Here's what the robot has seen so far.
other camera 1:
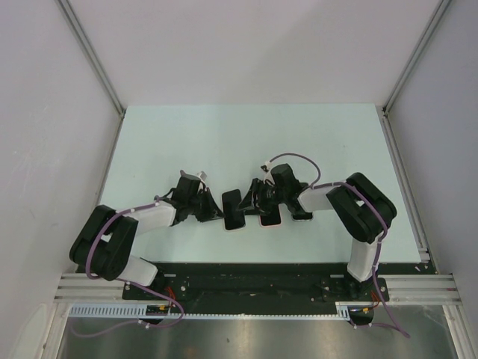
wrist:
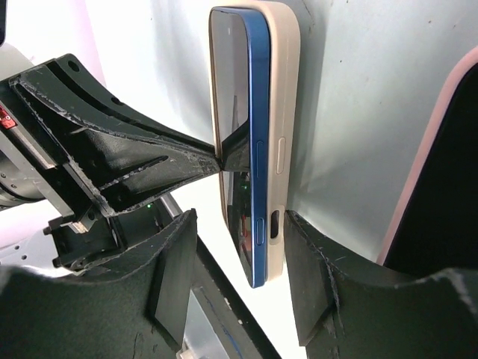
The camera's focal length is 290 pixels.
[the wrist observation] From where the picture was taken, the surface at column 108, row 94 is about 193 millimeters away.
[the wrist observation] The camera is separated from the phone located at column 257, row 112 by 117 millimeters.
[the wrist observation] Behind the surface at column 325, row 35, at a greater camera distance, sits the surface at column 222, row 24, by 20 millimeters.
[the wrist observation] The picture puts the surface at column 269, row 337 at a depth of 256 millimeters.
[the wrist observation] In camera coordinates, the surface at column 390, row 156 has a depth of 99 millimeters.
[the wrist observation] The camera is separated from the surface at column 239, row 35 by 110 millimeters.
